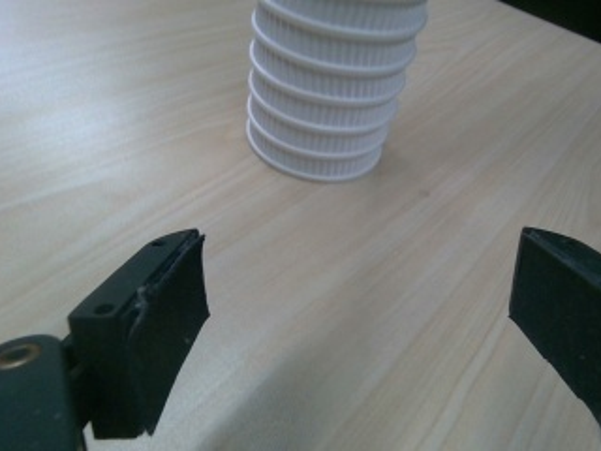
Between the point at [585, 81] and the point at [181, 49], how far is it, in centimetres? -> Approximately 35.5 centimetres.
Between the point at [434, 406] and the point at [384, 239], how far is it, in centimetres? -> Approximately 7.7 centimetres.
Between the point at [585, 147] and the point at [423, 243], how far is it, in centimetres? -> Approximately 18.0 centimetres.
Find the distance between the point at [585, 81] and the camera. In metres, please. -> Approximately 0.363 metres.
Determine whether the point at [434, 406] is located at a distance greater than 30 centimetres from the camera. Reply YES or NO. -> NO.
